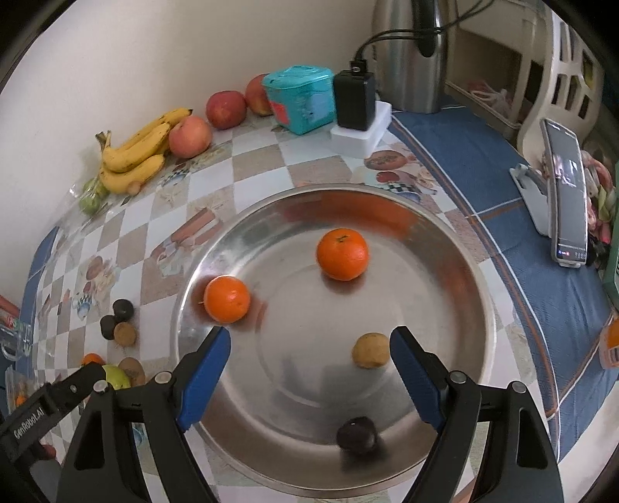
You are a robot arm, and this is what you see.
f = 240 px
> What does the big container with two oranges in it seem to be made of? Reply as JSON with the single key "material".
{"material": "metal"}
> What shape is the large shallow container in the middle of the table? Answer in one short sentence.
It is round.
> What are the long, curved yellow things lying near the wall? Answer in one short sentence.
They are bananas.
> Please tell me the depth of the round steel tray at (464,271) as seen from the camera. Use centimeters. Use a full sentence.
Looking through the camera, the round steel tray at (464,271) is about 14.5 centimetres away.
